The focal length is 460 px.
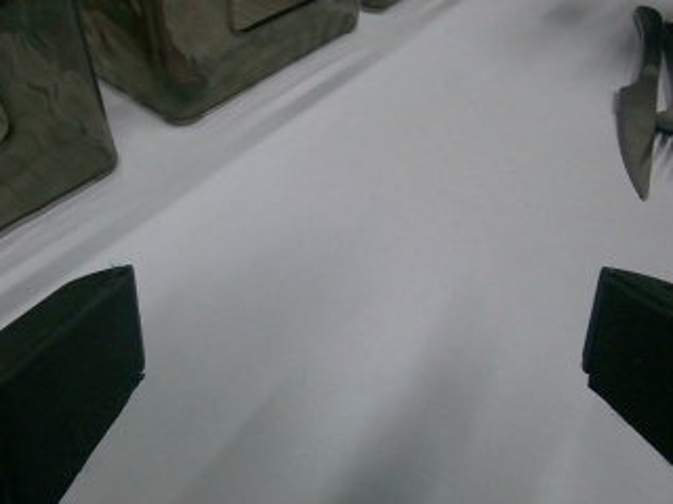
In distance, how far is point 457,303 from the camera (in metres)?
0.169

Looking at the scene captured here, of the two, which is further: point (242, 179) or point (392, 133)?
point (392, 133)

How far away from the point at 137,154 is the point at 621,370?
19.1cm

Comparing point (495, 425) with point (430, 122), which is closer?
point (495, 425)

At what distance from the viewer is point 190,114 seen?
0.679 feet

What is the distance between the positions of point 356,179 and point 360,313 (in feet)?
0.229

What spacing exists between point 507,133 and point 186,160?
163mm

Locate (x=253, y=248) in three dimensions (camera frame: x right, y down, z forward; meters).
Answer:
(-0.032, -0.001, 0.173)

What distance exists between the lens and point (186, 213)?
18.0 centimetres

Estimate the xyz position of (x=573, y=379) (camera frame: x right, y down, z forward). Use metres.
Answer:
(0.079, 0.043, 0.155)

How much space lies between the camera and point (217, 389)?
138 millimetres

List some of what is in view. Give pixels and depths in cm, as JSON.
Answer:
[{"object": "knife", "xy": [638, 127], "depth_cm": 25.6}]

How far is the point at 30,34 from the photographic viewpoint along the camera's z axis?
133 millimetres

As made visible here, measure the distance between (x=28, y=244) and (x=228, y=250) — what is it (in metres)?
0.071

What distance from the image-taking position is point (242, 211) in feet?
0.605

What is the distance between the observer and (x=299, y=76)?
252 millimetres

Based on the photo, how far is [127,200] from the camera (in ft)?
0.591

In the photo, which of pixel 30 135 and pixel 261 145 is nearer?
pixel 30 135
